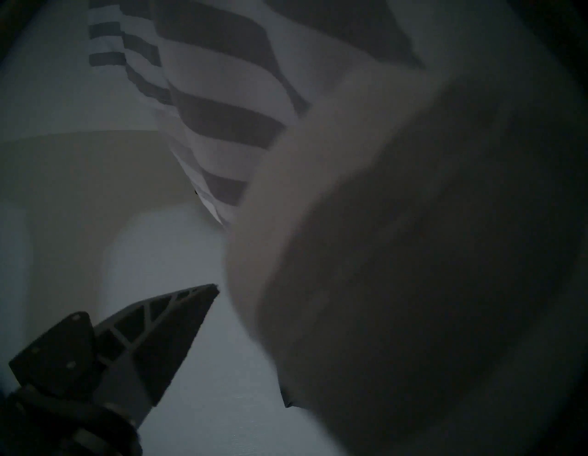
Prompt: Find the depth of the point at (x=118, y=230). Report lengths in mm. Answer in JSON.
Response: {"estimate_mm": 283}

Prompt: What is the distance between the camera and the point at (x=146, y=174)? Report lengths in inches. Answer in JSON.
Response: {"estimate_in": 13.3}

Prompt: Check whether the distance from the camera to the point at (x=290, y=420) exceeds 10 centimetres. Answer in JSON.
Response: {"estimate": true}

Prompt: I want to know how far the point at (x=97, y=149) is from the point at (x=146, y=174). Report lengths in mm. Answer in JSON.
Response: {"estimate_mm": 113}

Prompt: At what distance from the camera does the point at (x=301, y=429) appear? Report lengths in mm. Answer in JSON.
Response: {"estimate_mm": 226}

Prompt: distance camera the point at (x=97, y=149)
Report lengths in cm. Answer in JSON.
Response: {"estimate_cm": 33.3}

